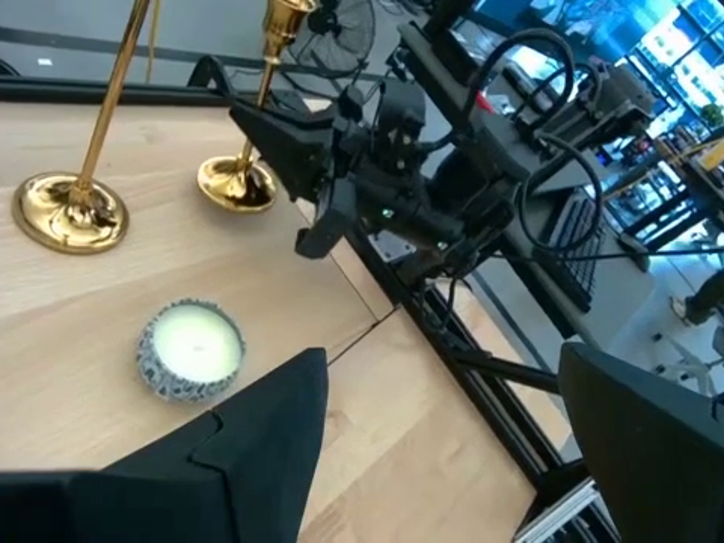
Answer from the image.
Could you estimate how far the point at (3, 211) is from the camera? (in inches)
12.5 inches
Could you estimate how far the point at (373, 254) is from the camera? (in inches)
29.1 inches
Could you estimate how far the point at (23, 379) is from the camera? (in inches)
10.7 inches
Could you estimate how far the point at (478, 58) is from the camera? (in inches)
41.1 inches
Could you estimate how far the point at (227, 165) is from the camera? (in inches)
16.9 inches
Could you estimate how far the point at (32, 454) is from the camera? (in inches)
10.0 inches
